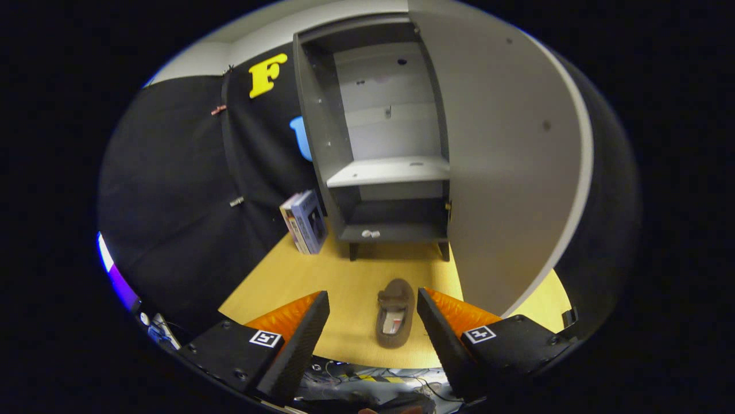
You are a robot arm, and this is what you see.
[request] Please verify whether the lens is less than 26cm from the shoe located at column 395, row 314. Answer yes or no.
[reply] No
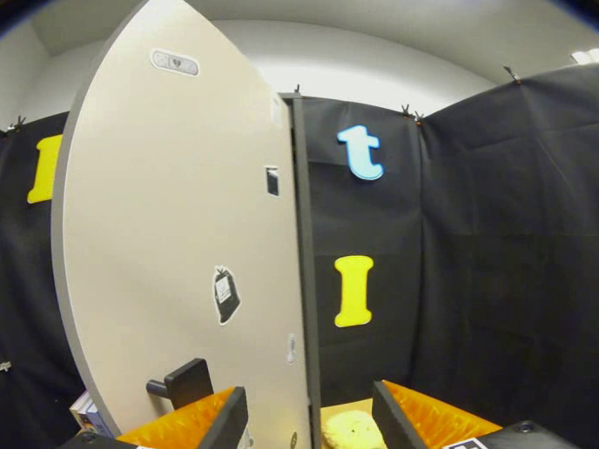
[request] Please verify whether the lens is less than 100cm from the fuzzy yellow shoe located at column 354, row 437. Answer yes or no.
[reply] Yes
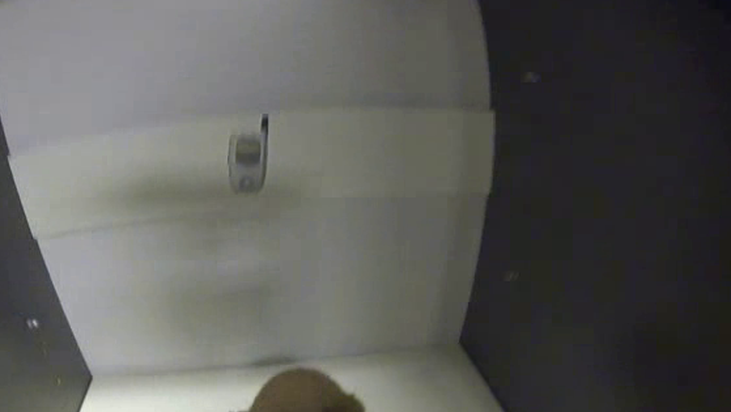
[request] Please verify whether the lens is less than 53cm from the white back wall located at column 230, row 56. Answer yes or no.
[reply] Yes
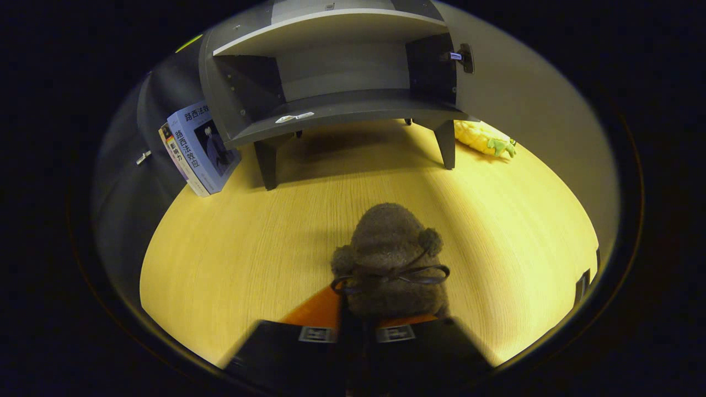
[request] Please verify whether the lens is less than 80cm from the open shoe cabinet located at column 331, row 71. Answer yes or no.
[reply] Yes
